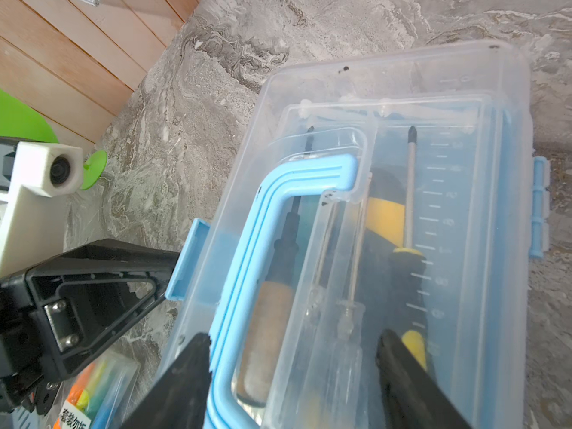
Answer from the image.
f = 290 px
horizontal and vertical TCP correction for the blue handle seen at (307, 176)	0 in to the right, then 1 in up
